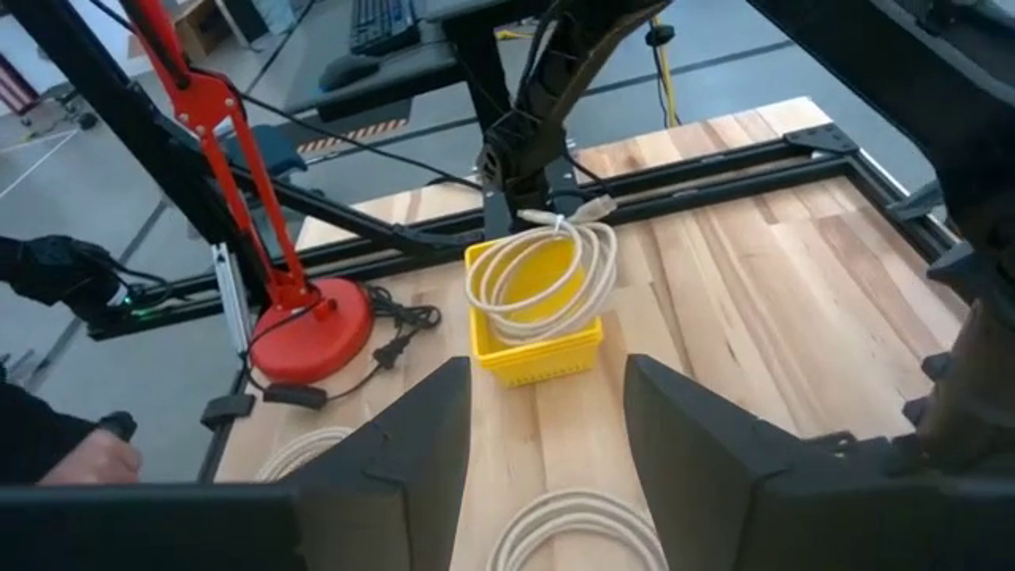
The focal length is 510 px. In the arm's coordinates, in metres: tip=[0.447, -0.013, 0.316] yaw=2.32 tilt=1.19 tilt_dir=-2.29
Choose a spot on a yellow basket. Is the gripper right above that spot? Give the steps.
Yellow basket: at (530, 364)
Spot straight below the gripper: below the picture
Gap right in the picture ≈ -0.055 m
Gap up in the picture ≈ 0.227 m
Picture right, in the arm's axes = (cos(yaw), sin(yaw)) = (cos(2.32), sin(2.32)) = (-0.681, 0.732)
Picture up, in the arm's axes = (-sin(yaw), cos(yaw)) = (-0.732, -0.681)
Move = gap right * picture right + gap up * picture up = -0.055 * (-0.681, 0.732) + 0.227 * (-0.732, -0.681) = (-0.129, -0.195) m
Target = tip + move = (0.447, -0.013) + (-0.129, -0.195) = (0.318, -0.208) m
Distance to move = sqrt((-0.129)^2 + (-0.195)^2) = 0.234 m
Lined up (within 0.02 m)? 0.234 >= 0.02, so no
